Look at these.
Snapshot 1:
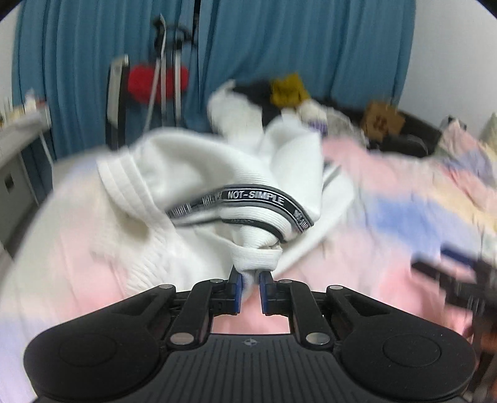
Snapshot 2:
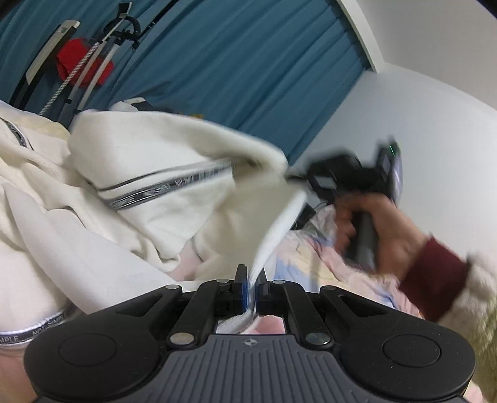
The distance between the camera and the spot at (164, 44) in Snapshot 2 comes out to 113.9 cm.
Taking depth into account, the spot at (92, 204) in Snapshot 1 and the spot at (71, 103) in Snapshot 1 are 133.0 cm apart.
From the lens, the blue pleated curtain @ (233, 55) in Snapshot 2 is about 143.6 cm away.
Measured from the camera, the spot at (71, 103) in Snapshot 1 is 106.8 cm away.
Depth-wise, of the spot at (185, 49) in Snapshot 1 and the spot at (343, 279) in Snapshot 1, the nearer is the spot at (343, 279) in Snapshot 1.
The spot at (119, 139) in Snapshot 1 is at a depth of 100.1 cm.
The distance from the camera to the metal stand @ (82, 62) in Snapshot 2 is 76.9 cm.
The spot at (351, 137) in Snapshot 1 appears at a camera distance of 126.9 cm.
